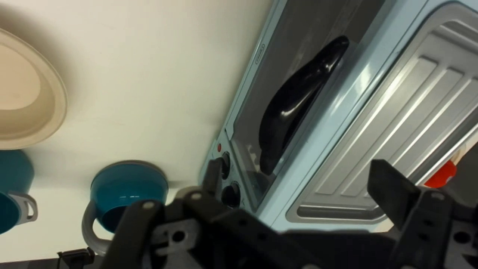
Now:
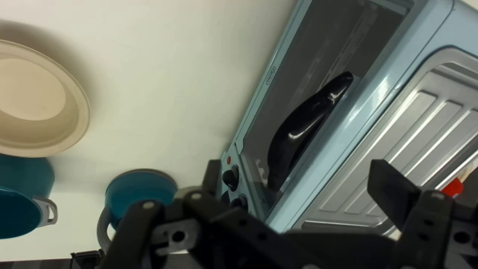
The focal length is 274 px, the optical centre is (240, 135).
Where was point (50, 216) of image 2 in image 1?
[30, 213]
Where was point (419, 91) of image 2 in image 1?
[419, 56]
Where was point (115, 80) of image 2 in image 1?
[94, 64]
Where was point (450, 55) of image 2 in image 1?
[452, 12]
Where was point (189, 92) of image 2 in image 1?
[174, 76]
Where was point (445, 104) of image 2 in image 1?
[445, 71]
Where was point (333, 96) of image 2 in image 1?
[327, 66]
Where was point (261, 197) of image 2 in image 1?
[254, 183]
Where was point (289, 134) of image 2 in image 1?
[280, 111]
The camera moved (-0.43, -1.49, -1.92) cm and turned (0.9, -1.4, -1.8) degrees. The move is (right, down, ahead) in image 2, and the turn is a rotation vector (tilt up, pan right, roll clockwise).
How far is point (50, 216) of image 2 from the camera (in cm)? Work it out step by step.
In image 1: (30, 213)
Lens distortion: small
With the camera's turn undone = (30, 213) rotated by (-0.9, 1.4, 1.8) degrees = (37, 210)
Shift in x = 37 - 50 = -13 px
Pixels from centre = 37 - 240 = -203 px
Depth = (focal length * move right - pixels from centre * move ahead) / shift = (274 * (-0.43) - (-203) * (-1.92)) / (-13) = (-117.82 - 389.76) / (-13) = -507.58 / (-13) = 39.0 cm
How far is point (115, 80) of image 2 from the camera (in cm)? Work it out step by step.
In image 1: (94, 64)
Lens distortion: small
With the camera's turn undone = (94, 64) rotated by (-0.9, 1.4, 1.8) degrees = (105, 65)
Shift in y = 65 - 80 = -15 px
Pixels from centre = 65 - 135 = -70 px
Depth = (focal length * move down - pixels from centre * move ahead) / shift = (274 * (-1.49) - (-70) * (-1.92)) / (-15) = (-408.26 - 134.4) / (-15) = -542.66 / (-15) = 36.2 cm
